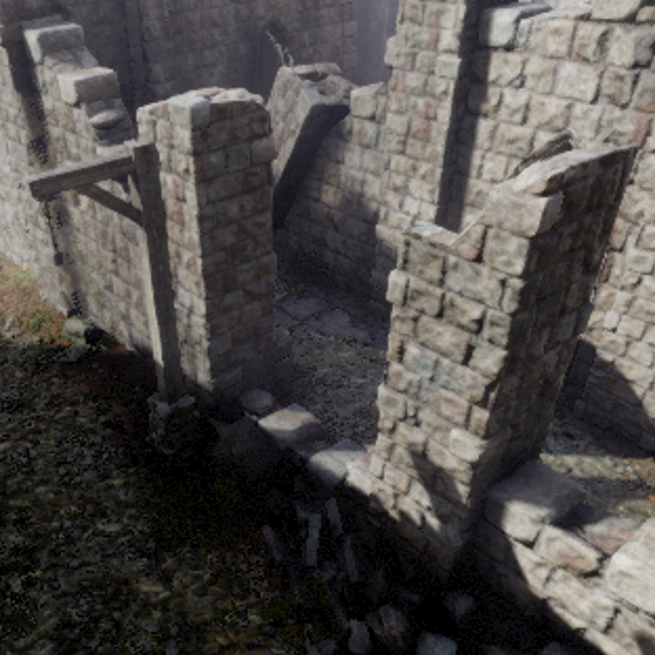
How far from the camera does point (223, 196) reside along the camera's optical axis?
9.22 metres

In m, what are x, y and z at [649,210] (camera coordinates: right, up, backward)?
(4.19, 1.43, -10.20)

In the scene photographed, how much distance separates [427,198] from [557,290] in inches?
265

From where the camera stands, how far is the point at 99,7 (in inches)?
685

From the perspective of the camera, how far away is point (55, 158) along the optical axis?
12.3 meters

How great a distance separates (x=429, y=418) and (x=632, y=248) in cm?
502

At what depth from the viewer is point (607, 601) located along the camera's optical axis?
6.62m

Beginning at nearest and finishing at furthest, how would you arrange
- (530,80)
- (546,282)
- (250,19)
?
(546,282)
(530,80)
(250,19)

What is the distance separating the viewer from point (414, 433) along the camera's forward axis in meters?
7.33

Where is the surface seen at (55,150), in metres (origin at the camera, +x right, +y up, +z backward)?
(-5.01, 3.19, -12.29)

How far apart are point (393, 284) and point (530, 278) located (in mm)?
1356

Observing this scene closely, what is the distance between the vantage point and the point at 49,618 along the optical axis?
7388 millimetres

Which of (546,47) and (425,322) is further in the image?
(546,47)

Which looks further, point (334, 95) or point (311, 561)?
point (334, 95)

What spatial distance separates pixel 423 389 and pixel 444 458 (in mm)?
776

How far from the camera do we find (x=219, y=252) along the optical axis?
375 inches

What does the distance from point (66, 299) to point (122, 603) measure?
8021mm

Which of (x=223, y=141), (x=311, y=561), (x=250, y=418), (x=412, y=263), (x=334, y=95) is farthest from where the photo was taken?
(x=334, y=95)

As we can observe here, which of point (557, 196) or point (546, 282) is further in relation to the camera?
point (546, 282)

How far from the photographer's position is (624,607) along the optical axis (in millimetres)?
6507

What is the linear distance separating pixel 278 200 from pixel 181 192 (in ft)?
22.3

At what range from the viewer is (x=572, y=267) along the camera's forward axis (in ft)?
20.8

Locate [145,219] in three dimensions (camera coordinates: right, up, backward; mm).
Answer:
(-2207, 1258, -8097)
